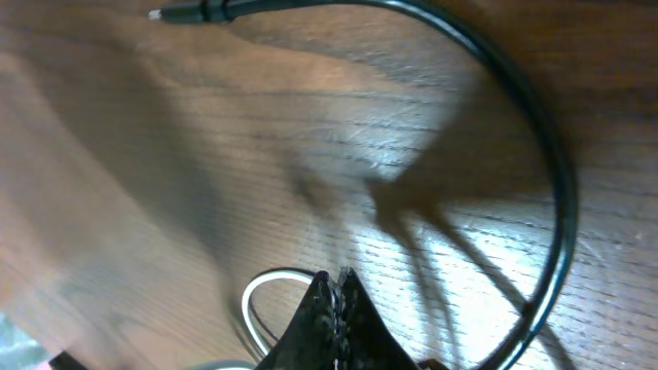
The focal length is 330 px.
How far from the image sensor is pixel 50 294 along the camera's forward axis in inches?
14.92

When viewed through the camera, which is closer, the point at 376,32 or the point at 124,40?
the point at 376,32

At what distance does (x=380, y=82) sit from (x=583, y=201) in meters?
0.054

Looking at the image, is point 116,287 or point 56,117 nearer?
point 56,117

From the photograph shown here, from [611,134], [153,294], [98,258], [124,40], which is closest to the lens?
[611,134]

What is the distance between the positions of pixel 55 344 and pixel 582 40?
2.280 feet

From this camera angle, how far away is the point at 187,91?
12.5 centimetres

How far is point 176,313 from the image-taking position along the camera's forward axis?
218 mm

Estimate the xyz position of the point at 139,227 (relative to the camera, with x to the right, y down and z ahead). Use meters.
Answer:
(-0.109, 0.026, 0.193)

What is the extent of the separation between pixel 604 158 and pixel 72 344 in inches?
22.87

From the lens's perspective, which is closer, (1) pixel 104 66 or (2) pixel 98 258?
(1) pixel 104 66

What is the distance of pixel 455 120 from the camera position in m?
0.081

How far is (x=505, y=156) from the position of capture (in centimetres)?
7.9

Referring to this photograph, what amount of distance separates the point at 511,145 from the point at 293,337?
2.50 inches

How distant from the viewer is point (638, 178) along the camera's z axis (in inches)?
2.66

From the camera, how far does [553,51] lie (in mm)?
66

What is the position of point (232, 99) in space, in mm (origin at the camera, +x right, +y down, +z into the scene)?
(-32, -29, 115)

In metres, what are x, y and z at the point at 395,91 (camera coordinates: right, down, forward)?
(0.018, -0.024, 0.086)

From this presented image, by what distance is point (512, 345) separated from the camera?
0.324ft

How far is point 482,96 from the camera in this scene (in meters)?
0.076

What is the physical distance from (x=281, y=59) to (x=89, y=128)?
13.5cm

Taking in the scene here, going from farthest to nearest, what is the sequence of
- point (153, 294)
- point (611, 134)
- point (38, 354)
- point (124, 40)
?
point (38, 354)
point (153, 294)
point (124, 40)
point (611, 134)

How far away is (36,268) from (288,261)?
0.386m
